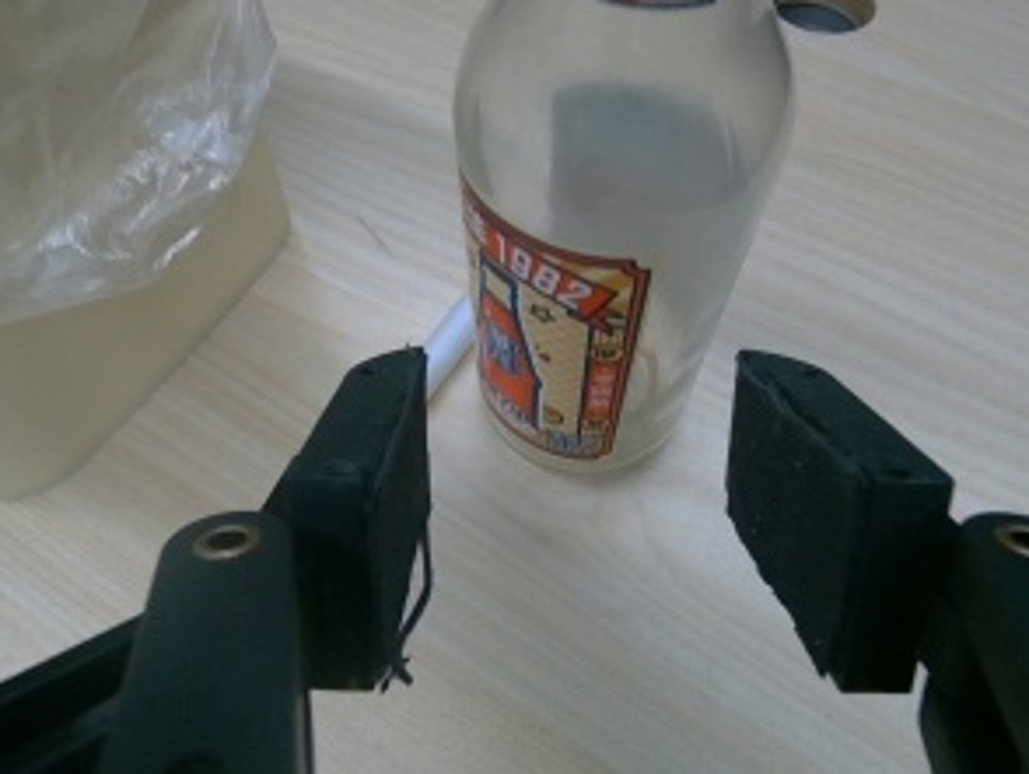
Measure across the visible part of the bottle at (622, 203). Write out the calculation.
Real span ≈ 5.5 cm
Edge pixels: (463, 203), (761, 203)
Span in pixels = 761 - 463 = 298 px
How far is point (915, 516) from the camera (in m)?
0.070
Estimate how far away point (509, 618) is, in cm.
20.7
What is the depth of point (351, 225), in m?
0.279
